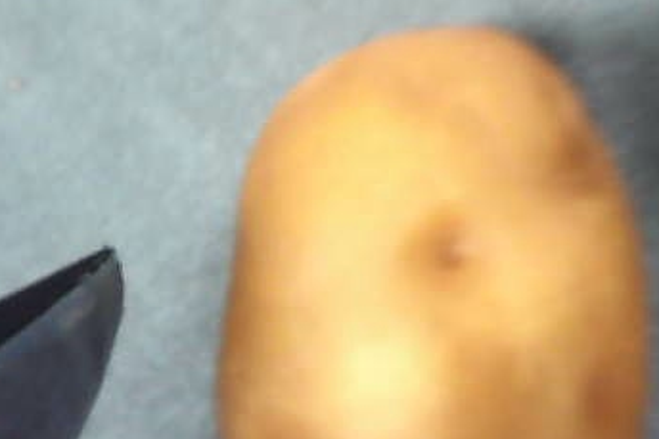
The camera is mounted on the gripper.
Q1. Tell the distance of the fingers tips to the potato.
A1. 27 mm

